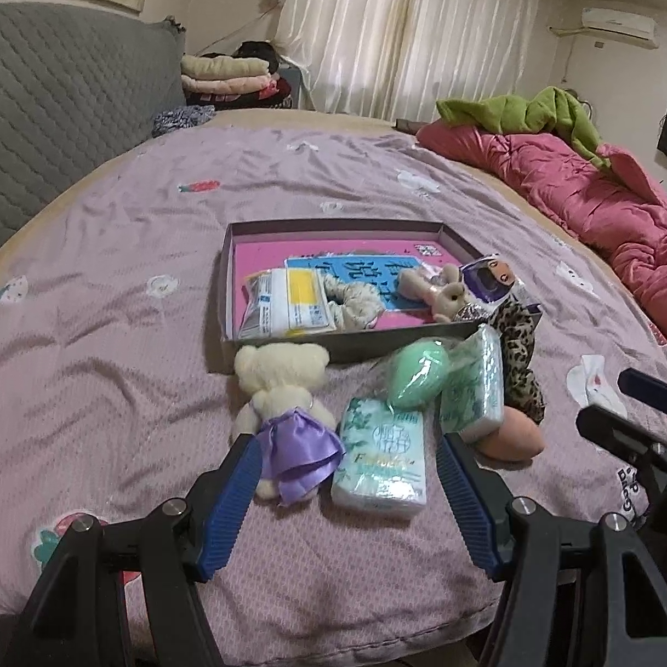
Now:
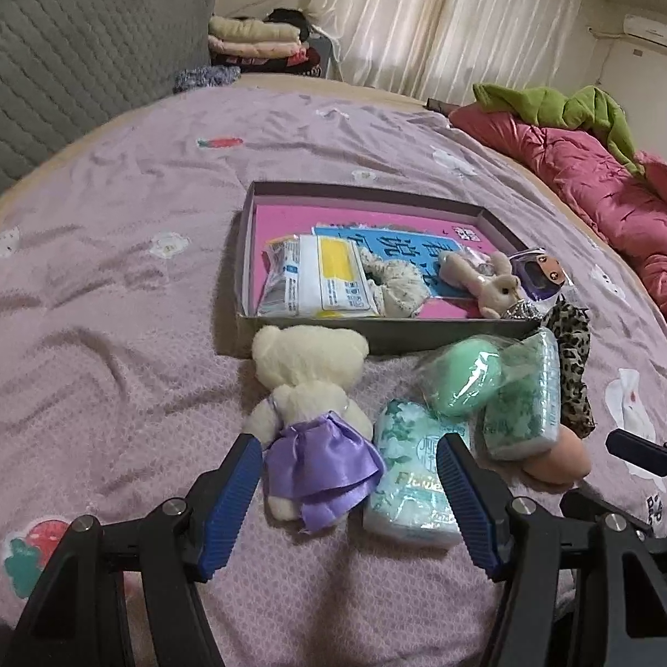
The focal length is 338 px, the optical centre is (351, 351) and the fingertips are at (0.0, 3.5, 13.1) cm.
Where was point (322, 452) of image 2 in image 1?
[291, 438]
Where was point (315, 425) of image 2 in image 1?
[285, 418]
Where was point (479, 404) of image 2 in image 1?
[429, 396]
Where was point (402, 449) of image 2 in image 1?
[360, 435]
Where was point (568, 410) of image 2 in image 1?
[516, 394]
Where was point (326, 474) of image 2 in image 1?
[294, 455]
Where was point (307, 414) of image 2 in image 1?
[278, 411]
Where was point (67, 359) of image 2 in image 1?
[83, 385]
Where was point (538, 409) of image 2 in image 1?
[479, 394]
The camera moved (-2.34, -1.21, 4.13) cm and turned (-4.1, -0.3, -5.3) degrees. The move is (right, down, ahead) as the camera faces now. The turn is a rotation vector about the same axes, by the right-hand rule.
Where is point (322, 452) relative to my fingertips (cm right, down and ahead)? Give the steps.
Same point in image 1: (291, 438)
Lens distortion: small
Corrected for the turn = (291, 438) rotated by (4.1, 0.3, 5.3) degrees = (287, 407)
Disparity in y = 407 - 452 = -45 px
Pixels from centre = 407 - 351 = 56 px
Depth = (focal length * move down - pixels from centre * move ahead) / disparity = (338 * (-1.21) - 56 * 4.13) / (-45) = (-408.98 - 231.28) / (-45) = -640.26 / (-45) = 14.2 cm
Right of the camera ~ -1.3 cm
Down from the camera ~ 4.4 cm
Offset = (right, down, depth) - fingertips = (-1.3, 4.4, 14.2) - (0.0, 3.5, 13.1) = (-1.3, 0.9, 1.1) cm
Between the fingers? maybe
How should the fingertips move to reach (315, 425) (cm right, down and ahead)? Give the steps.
Same point in image 1: (285, 418)
Lens distortion: small
Corrected for the turn = (285, 418) rotated by (4.1, 0.3, 5.3) degrees = (283, 387)
Disparity in y = 387 - 425 = -38 px
Pixels from centre = 387 - 351 = 36 px
Depth = (focal length * move down - pixels from centre * move ahead) / disparity = (338 * (-1.21) - 36 * 4.13) / (-38) = (-408.98 - 148.68) / (-38) = -557.66 / (-38) = 14.7 cm
Right of the camera = (x - centre x) * depth / focal length = (315 - 351) * 14.7 / 338 = -1.6 cm
Down from the camera = (y - centre y) * depth / focal length = (425 - 351) * 14.7 / 338 = 3.2 cm
Offset = (right, down, depth) - fingertips = (-1.6, 3.2, 14.7) - (0.0, 3.5, 13.1) = (-1.6, -0.3, 1.6) cm
Between the fingers? no
